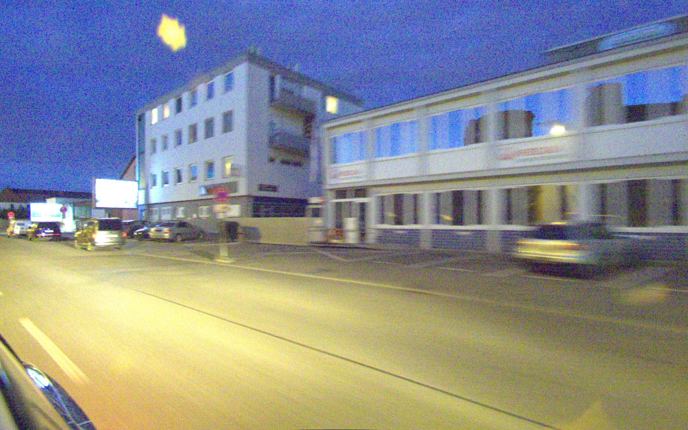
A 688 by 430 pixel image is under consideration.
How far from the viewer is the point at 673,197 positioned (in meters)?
13.8

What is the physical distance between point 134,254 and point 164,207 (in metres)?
17.6

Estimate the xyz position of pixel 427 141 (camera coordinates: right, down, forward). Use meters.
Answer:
(3.99, -3.15, 16.09)

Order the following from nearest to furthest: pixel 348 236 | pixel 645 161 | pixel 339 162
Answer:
pixel 645 161
pixel 348 236
pixel 339 162

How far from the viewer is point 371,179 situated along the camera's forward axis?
58.9 ft

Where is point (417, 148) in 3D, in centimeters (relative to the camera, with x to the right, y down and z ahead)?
(372, -300, 1683)

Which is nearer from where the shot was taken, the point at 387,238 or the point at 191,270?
the point at 191,270

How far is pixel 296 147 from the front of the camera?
1070 inches

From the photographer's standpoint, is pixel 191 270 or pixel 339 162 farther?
pixel 339 162

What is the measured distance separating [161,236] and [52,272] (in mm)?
14399

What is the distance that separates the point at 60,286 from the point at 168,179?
107 feet

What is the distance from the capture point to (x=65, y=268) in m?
11.2

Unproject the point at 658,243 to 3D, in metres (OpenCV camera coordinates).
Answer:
(9.95, 0.89, 11.13)

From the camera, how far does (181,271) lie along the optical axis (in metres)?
11.1

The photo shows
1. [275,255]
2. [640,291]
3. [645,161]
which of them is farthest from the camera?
[275,255]

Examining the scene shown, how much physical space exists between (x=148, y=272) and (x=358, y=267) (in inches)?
254

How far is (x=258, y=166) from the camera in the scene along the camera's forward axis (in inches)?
1024

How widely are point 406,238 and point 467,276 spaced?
7358 millimetres

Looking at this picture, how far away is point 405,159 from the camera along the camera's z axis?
16.8 meters

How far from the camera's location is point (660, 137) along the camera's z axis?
10928mm

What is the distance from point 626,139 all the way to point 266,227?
1882cm

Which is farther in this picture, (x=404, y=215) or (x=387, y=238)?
(x=404, y=215)

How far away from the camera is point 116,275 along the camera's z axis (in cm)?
1005
